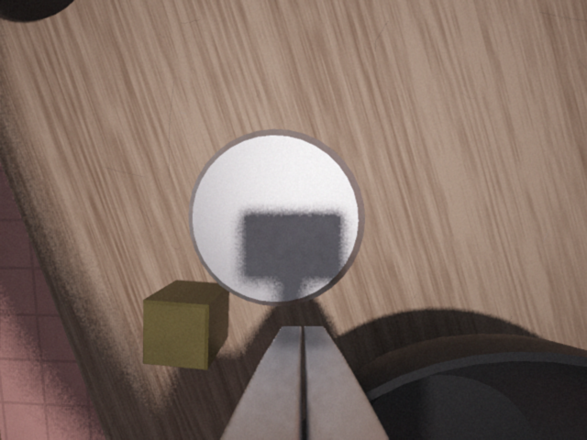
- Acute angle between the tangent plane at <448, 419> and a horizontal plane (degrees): 0
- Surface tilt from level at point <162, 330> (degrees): 0
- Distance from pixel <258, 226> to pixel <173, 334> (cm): 7
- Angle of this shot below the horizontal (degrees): 84
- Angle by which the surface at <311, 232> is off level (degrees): 0
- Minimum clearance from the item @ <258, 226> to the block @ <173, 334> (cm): 1
